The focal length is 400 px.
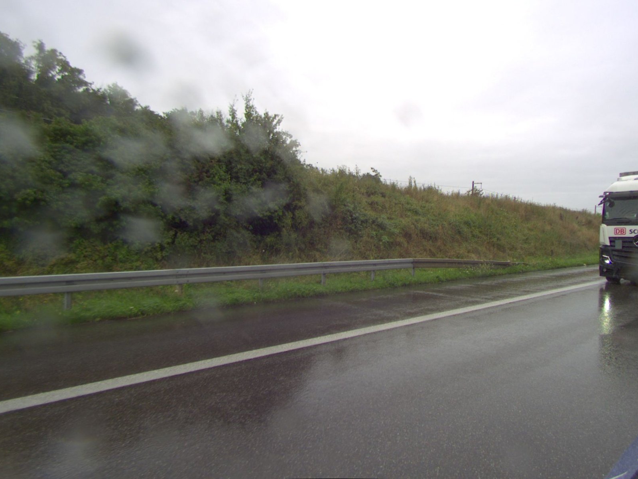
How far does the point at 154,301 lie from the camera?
803 cm

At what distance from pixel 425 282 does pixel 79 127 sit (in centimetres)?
1105

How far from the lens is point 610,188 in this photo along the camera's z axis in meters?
13.4

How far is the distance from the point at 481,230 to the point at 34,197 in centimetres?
2284

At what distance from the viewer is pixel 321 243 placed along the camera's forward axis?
52.7 feet

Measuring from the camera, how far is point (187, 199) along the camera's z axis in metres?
12.7

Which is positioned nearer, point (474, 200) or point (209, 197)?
point (209, 197)

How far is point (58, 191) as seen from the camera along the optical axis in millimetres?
10332

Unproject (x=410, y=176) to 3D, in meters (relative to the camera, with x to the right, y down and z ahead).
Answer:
(6.32, -4.19, 27.14)

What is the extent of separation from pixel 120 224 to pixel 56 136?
9.43ft

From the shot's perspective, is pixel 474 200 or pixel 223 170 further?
pixel 474 200

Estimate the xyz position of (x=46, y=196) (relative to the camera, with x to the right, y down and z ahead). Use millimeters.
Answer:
(-6401, -975, 9622)

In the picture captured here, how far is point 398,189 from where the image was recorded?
25.5 metres

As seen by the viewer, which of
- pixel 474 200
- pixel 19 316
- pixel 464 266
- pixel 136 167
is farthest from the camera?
pixel 474 200

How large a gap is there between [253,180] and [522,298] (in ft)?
29.9

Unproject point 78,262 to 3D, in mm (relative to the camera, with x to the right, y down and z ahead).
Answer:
(-5931, 538, 10086)

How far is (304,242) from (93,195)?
7136 millimetres

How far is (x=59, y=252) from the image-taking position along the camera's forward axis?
33.7ft

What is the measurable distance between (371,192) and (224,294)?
1556 cm

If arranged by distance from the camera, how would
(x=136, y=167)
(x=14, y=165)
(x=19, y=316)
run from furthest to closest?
1. (x=136, y=167)
2. (x=14, y=165)
3. (x=19, y=316)

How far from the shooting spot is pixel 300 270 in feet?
34.4

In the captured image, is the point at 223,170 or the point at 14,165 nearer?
the point at 14,165

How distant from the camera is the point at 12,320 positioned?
21.6 feet
